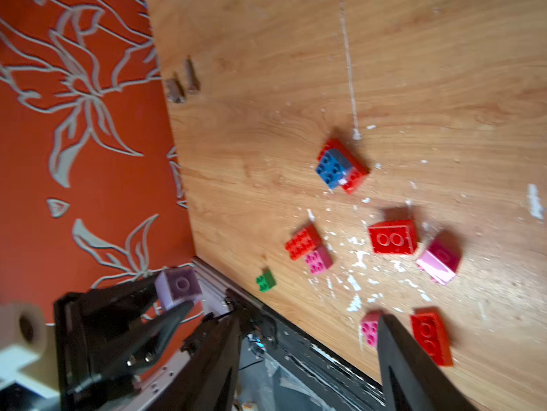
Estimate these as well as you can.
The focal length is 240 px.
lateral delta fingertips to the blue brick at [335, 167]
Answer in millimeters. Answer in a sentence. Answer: The TCP must translate sideways to align with the blue brick at [335, 167], by 29 mm right.
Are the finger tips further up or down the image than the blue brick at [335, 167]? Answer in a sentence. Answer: In the image, the finger tips appear further down.
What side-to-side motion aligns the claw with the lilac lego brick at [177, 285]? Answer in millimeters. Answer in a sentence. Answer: With respect to the gripper tips, the lateral displacement of the lilac lego brick at [177, 285] is 131 mm left.
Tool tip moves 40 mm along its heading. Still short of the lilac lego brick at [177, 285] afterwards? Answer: yes
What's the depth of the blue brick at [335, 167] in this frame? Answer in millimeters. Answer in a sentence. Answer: Measured from the camera, the blue brick at [335, 167] is 274 mm away.
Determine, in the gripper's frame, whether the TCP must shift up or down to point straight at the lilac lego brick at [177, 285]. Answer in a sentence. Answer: In the gripper's frame, the vertical direction toward the lilac lego brick at [177, 285] is down.
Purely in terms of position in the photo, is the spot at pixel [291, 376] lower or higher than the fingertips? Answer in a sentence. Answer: In the photo, the spot at pixel [291, 376] appears lower than the fingertips.
